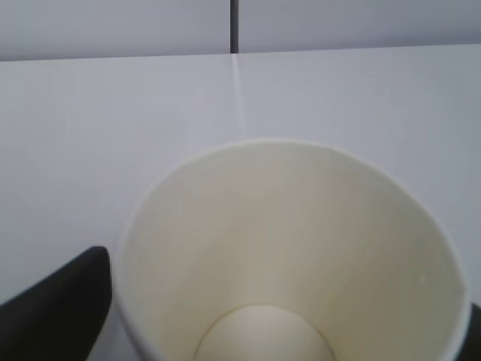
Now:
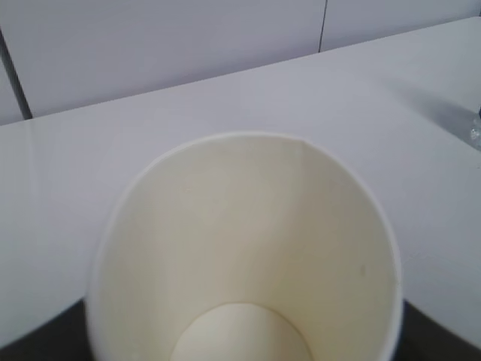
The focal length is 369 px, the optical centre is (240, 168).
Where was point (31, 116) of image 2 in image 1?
[236, 51]
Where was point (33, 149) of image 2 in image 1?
[239, 80]
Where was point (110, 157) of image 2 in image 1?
[318, 102]
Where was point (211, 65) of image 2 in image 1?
[436, 30]
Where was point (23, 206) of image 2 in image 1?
[230, 129]
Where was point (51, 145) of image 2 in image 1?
[257, 80]
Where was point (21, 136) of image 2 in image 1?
[228, 66]
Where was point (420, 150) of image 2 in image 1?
out of view
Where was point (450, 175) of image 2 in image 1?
out of view
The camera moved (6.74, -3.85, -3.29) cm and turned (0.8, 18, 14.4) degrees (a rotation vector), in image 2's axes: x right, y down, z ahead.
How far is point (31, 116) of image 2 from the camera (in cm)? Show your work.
Match in image 1: (236, 51)
Lens distortion: small
With the camera's turn undone = (236, 51) rotated by (-0.8, -18, -14.4) degrees = (86, 69)
Shift in x = 86 - 31 = 55 px
Pixels from centre = 86 - 240 = -154 px
Depth = (focal length * move right - pixels from centre * move ahead) / shift = (369 * 6.74 - (-154) * (-3.29)) / 55 = (2487.06 - 506.66) / 55 = 1980.4 / 55 = 36.0 cm
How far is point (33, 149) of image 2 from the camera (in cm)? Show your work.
Match in image 1: (239, 80)
Lens distortion: small
With the camera's turn undone = (239, 80) rotated by (-0.8, -18, -14.4) degrees = (97, 99)
Shift in x = 97 - 33 = 64 px
Pixels from centre = 97 - 240 = -143 px
Depth = (focal length * move right - pixels from centre * move ahead) / shift = (369 * 6.74 - (-143) * (-3.29)) / 64 = (2487.06 - 470.47) / 64 = 2016.59 / 64 = 31.5 cm
